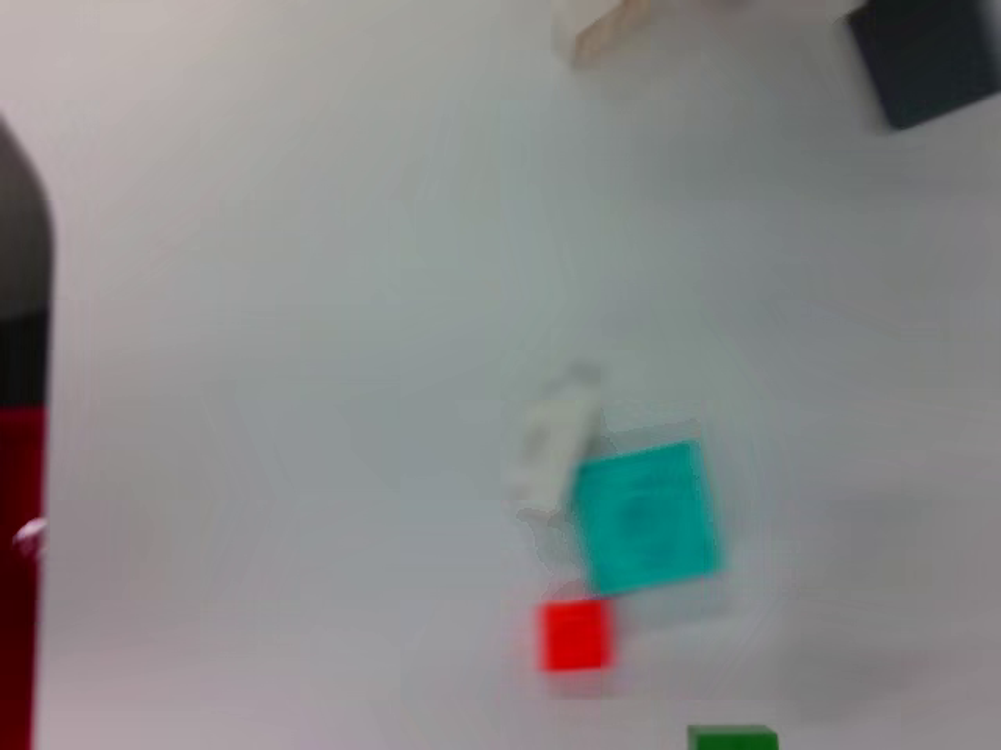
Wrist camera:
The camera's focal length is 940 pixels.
Determine the physical width of the small red block at (574, 638). Report lengths in mm. roughly 18 mm
depth from camera for the teal block at (643, 516)
Report lengths in mm. roughly 232 mm
In this picture, how far from the camera is the small red block at (574, 638)? Report lengths in mm. roughly 228 mm
Camera distance of the white block at (552, 444)? Report lengths in mm. roughly 233 mm
